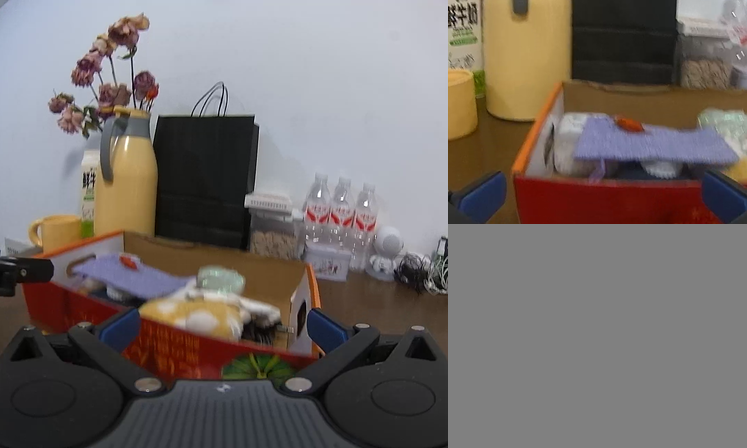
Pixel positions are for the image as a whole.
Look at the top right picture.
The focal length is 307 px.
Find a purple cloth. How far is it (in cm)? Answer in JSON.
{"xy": [647, 145], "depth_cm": 27.0}
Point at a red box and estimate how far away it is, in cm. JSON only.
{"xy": [606, 217], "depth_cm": 19.0}
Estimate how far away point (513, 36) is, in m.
0.401
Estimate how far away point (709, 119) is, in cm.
34.2
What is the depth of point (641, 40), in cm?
55.2
